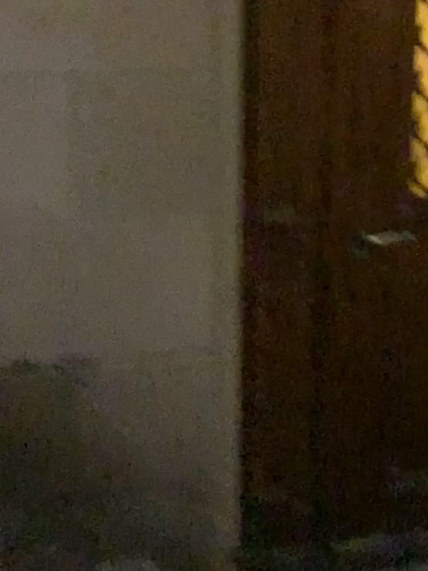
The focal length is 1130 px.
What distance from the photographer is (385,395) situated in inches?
119

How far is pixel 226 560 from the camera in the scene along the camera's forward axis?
2705mm

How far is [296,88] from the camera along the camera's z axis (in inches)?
103

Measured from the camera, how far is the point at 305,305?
283cm

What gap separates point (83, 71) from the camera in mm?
2216

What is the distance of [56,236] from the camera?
90.7 inches

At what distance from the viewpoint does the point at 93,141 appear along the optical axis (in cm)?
226

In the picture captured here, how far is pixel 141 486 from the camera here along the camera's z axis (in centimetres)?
249

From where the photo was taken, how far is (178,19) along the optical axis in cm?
224
